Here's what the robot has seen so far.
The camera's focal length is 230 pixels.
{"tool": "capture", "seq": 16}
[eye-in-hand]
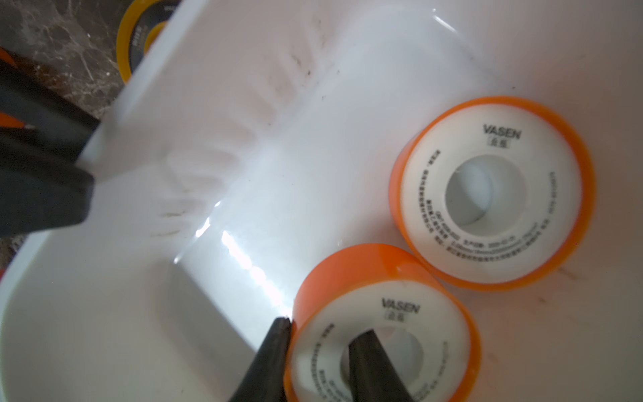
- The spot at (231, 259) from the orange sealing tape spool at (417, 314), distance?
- Best guess: 103 mm.
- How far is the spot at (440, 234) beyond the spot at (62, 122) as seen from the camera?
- 30 mm farther.
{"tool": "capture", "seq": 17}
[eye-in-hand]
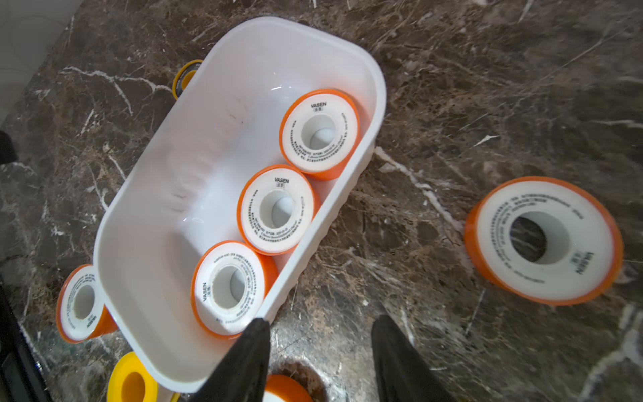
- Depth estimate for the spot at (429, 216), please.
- Close to 180 mm.
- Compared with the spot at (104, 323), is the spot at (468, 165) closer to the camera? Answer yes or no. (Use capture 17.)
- yes
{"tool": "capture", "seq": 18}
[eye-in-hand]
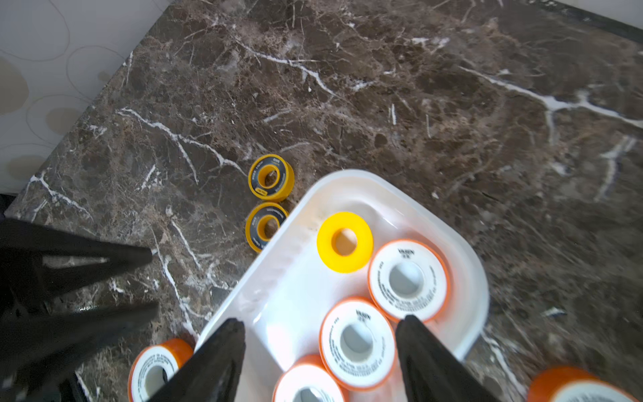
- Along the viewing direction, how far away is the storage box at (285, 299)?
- 256 mm.
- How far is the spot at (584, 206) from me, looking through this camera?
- Its depth is about 212 mm.
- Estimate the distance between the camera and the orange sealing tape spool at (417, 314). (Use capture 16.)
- Around 76 mm.
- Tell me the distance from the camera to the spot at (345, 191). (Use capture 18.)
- That's 229 mm.
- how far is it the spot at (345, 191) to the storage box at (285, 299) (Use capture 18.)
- Approximately 134 mm.
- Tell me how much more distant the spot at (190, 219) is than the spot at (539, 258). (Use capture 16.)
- About 40 mm further away.
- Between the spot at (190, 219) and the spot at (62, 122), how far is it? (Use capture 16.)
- They're about 73 mm apart.
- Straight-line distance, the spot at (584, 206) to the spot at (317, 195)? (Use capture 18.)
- That's roughly 253 mm.
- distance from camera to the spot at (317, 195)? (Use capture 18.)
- 212 mm.
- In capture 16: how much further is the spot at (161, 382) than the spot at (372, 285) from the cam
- About 51 mm further away.
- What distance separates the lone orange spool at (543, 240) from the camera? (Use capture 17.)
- Approximately 156 mm.
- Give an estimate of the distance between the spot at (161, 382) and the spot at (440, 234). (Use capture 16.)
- I'd say 162 mm.
